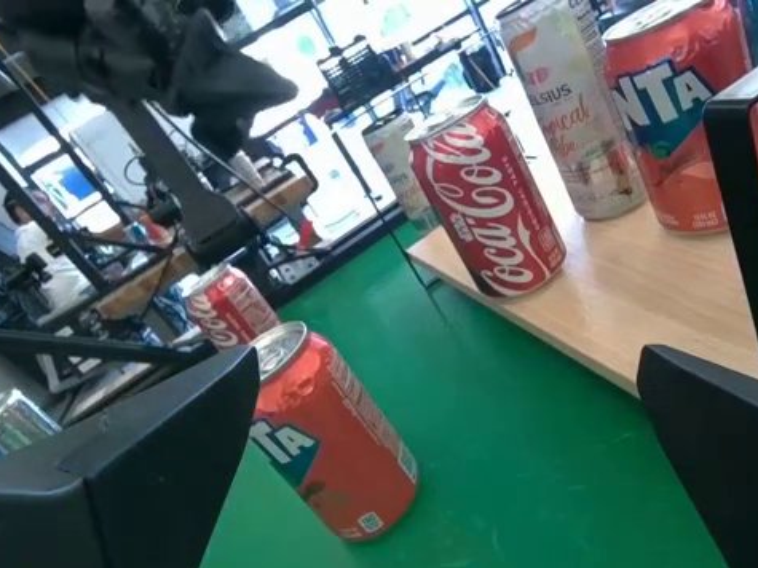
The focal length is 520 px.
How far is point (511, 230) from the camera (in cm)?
31.5
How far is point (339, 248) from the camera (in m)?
0.746
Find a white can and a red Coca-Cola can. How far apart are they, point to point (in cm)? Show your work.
White can: at (551, 37), depth: about 30.6 cm
Red Coca-Cola can: at (232, 313), depth: about 47.8 cm
Difference across the image: about 30.2 cm
Depth difference = 47.8 - 30.6 = 17.2 cm
Total distance = sqrt(difference across the image^2 + depth difference^2) = sqrt(30.2^2 + 17.2^2) = 34.8 cm
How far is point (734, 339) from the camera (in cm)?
22.9
